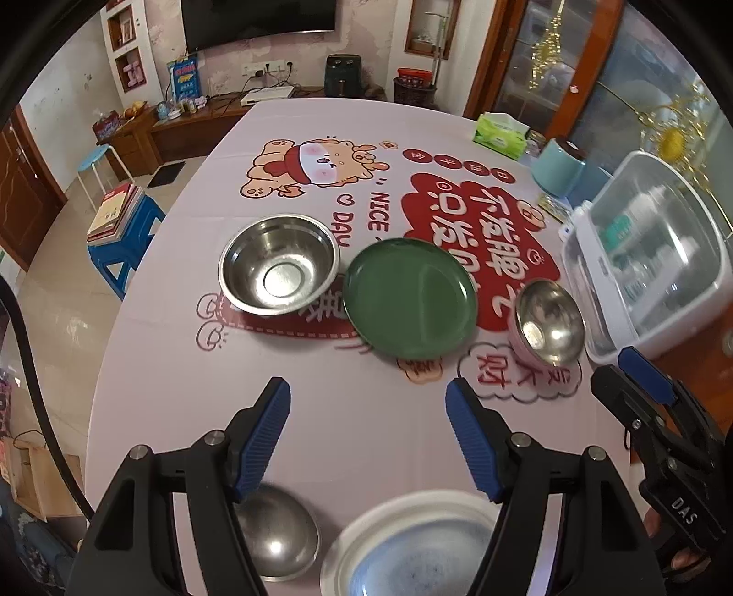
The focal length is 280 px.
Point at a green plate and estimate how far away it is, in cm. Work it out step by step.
Position in the image: (410, 305)
Edge pixels: (342, 295), (478, 304)
Span in pixels = √((478 - 342)² + (304 - 295)²) = 136 px
True span ≈ 17.8 cm
Depth = focal length × true span / span in pixels = 280 × 17.8 / 136 = 36.6 cm
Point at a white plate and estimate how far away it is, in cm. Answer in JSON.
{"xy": [412, 550], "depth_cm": 22.8}
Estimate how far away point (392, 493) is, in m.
0.264
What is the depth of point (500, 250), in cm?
43.0
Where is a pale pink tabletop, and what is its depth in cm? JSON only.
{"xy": [183, 367], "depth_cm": 30.5}
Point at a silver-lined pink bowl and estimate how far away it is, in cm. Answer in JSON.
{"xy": [548, 326], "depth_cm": 32.9}
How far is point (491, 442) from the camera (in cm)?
7.4
